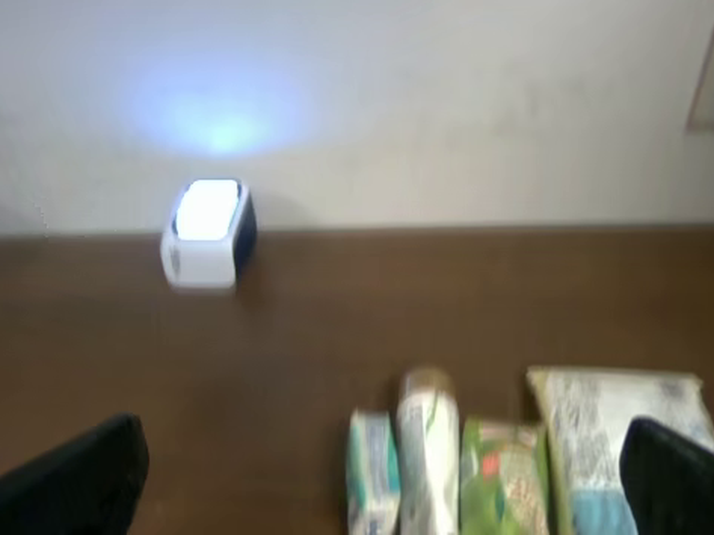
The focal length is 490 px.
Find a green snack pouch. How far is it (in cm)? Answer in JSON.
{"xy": [504, 449], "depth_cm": 33.5}
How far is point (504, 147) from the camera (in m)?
0.625
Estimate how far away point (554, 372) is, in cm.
45.6
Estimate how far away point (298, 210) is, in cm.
69.1
